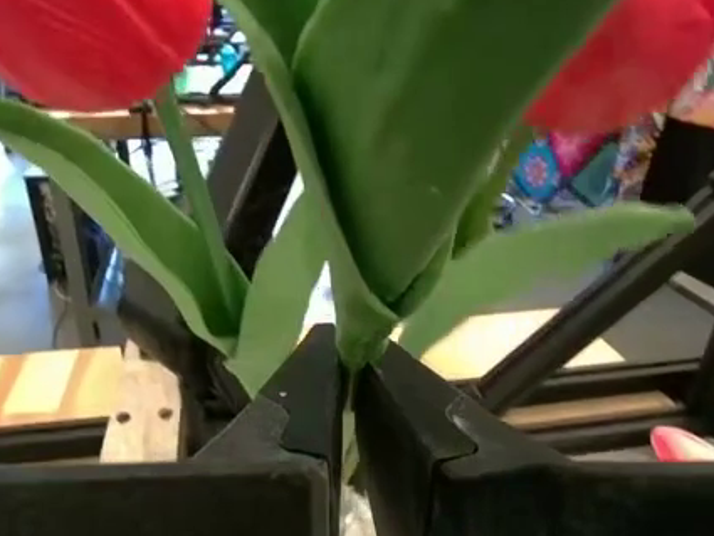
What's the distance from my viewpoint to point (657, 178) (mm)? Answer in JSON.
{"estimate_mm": 2420}

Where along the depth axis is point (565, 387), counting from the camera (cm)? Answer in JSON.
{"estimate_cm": 44.2}

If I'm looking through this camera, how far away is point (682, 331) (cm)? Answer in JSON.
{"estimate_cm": 213.9}

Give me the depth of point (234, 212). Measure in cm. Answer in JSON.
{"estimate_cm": 29.1}

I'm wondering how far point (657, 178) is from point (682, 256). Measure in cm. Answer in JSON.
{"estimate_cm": 236.4}

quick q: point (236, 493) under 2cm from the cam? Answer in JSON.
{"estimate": false}

